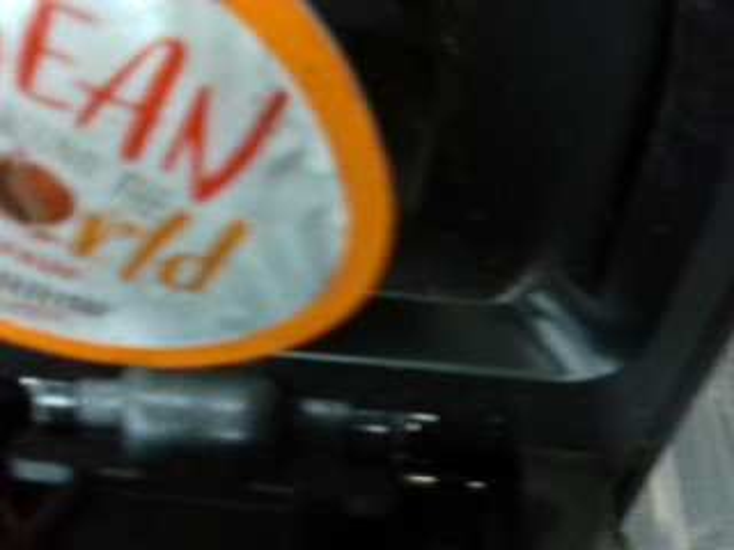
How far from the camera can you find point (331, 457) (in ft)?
0.312

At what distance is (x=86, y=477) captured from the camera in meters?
0.092

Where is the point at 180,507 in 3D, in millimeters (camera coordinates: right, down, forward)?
(-26, 30, 91)

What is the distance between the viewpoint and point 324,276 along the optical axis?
0.197 feet

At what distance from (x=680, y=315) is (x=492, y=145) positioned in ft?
0.083

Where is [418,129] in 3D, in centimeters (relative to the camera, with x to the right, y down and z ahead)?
(0.3, -1.3, 6.1)

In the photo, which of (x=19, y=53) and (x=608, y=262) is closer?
(x=19, y=53)

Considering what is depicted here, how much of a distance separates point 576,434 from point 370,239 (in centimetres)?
4.8

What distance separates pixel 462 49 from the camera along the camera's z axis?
0.191 ft

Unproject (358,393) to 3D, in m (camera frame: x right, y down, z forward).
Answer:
(-0.003, 0.015, 0.089)

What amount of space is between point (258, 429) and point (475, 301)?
0.032 meters

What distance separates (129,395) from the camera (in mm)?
91

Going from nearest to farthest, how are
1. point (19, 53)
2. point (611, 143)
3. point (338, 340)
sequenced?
point (19, 53)
point (611, 143)
point (338, 340)

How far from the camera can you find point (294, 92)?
46 mm

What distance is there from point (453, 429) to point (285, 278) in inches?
1.71

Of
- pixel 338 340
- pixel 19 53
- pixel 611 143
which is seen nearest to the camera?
pixel 19 53

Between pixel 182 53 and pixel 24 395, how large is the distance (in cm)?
7.7

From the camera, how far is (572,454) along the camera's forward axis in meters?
0.094

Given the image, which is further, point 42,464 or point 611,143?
point 42,464

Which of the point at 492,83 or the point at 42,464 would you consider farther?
the point at 42,464

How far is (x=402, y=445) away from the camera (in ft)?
0.315

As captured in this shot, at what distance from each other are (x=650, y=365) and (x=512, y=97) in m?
0.034

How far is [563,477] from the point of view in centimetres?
9.3
